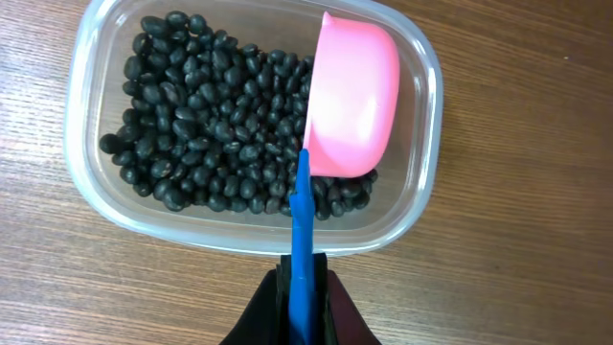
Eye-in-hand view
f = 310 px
[request] Depth to pixel 568,279, please. Reply in plain English.
[reply] Close to 9.5 in.
[request] Let me know the depth of pixel 306,215. Reply in plain English.
[reply] About 3.5 in.
[request] depth of pixel 137,22
Reply in plain English.
[reply] 5.5 in or so.
[request] Which is closer: pixel 155,171, pixel 494,81? Reply in plain English.
[reply] pixel 155,171
[request] Pixel 561,247 — depth? Reply in plain English.
[reply] I'd say 9.5 in.
[request] From where this photo was taken, how far away is pixel 585,72? Reply in plain English.
[reply] Estimated at 9.7 in.
[request] Calculate the distance from pixel 494,81 to pixel 568,279. Reply in plain English.
[reply] ~6.5 in
